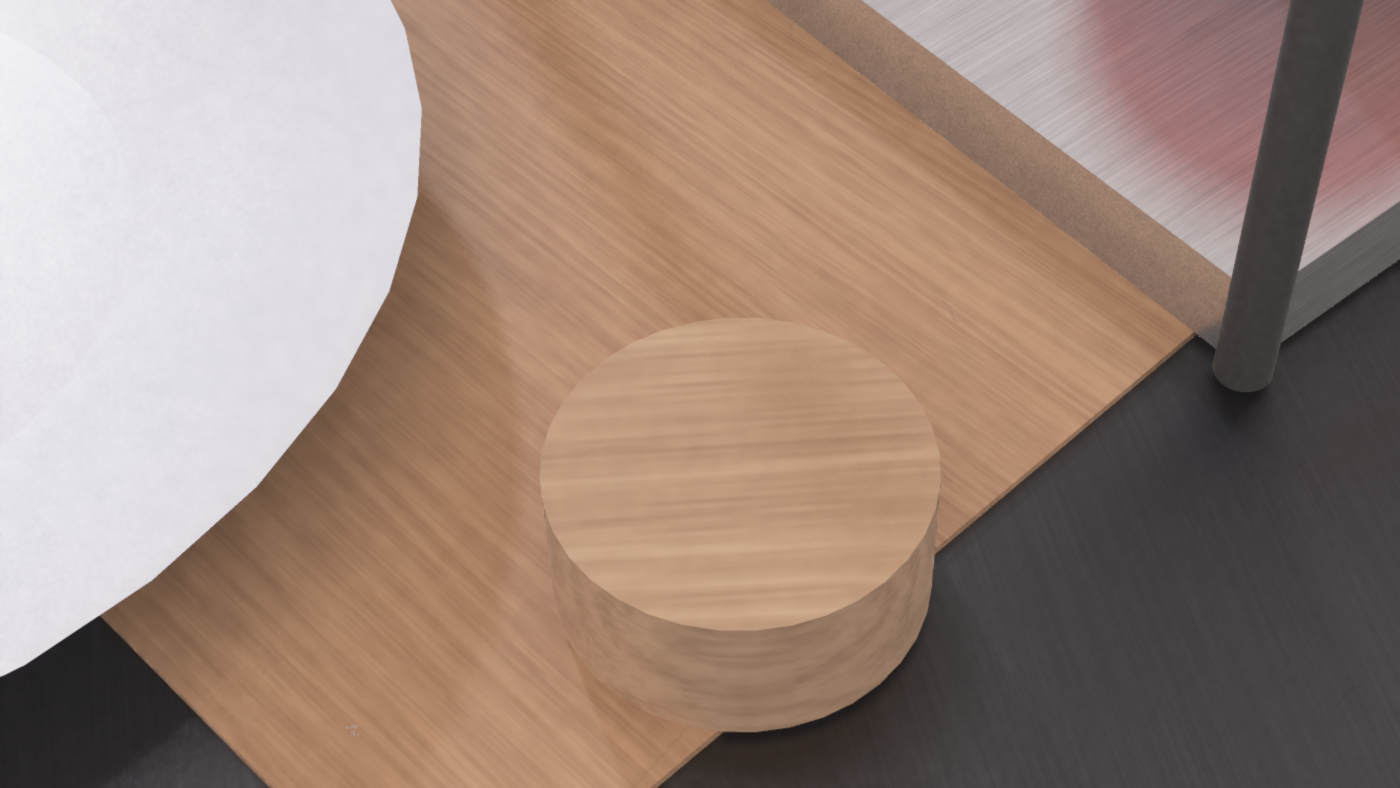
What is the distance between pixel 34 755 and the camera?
29.5 centimetres

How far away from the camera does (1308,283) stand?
32.6 centimetres

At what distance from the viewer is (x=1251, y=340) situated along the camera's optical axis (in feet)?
1.05

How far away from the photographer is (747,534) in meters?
0.29

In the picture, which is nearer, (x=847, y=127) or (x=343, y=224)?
(x=343, y=224)

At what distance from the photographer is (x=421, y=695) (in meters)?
0.30

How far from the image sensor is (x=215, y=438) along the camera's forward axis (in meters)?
0.30

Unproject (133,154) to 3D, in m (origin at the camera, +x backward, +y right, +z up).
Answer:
(-0.356, -0.085, 0.036)

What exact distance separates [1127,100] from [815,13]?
55 mm

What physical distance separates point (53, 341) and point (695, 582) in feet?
0.35

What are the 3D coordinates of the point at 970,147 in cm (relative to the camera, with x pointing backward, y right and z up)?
(-35.7, 4.0, 3.7)

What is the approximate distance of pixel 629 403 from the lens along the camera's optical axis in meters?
0.30

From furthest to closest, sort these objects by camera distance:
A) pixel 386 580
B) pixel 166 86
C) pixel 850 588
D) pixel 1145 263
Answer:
pixel 166 86, pixel 1145 263, pixel 386 580, pixel 850 588

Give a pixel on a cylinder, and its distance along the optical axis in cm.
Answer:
(741, 522), 28.7 cm

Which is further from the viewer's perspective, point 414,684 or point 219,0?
point 219,0

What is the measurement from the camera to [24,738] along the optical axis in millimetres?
297

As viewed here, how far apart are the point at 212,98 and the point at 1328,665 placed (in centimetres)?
18.0

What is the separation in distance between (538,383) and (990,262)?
68 millimetres
